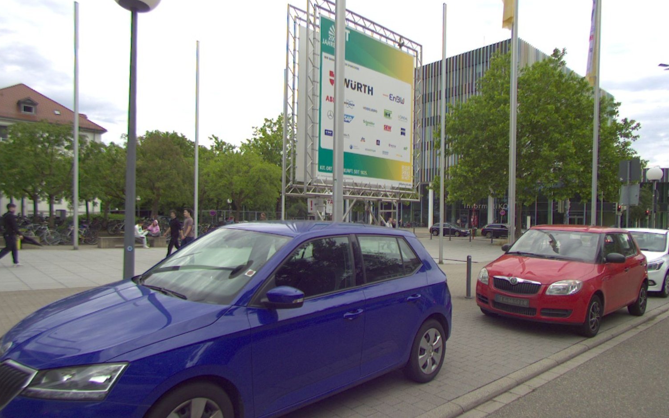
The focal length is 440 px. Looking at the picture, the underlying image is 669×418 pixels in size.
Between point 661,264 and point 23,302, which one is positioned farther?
point 661,264

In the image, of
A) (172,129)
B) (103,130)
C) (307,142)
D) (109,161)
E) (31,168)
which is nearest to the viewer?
(307,142)

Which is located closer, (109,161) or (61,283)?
(61,283)

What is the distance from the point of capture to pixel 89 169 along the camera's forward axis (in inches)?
967

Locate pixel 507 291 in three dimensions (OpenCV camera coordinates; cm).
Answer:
(244, 111, 624)

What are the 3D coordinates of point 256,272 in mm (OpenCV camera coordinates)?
(-801, 626, 4439)

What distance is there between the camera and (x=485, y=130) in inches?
1050

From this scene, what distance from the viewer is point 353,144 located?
29.3ft

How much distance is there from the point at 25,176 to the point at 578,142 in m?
28.8

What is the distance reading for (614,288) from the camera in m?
6.52

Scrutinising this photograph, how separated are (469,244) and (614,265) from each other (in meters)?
21.3

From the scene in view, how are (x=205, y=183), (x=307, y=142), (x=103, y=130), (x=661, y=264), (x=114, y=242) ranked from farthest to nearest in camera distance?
(x=103, y=130) > (x=205, y=183) > (x=114, y=242) > (x=661, y=264) > (x=307, y=142)

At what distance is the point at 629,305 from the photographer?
316 inches

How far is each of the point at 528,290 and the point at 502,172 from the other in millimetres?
24636

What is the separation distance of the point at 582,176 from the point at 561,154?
155 centimetres

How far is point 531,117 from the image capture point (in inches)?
978

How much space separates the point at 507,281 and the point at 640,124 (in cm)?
2211

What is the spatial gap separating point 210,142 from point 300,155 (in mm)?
53112

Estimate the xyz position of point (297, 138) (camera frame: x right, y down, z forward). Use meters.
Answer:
(-0.74, -1.36, 8.78)

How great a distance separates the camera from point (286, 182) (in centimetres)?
844

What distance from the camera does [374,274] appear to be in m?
4.32

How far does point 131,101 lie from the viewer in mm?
4380

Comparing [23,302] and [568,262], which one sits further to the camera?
[23,302]
